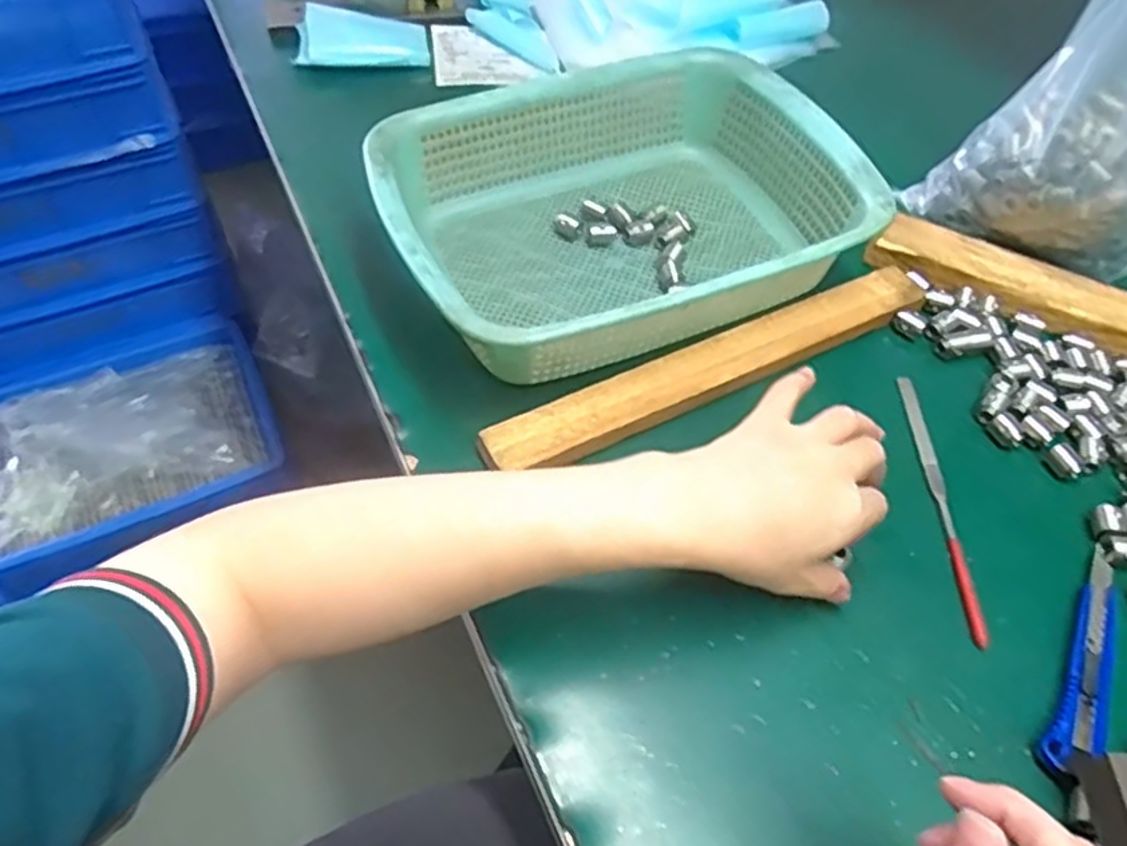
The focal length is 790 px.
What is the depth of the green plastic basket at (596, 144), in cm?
51.7
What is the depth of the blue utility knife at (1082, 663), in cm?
38.9
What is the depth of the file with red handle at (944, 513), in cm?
44.9
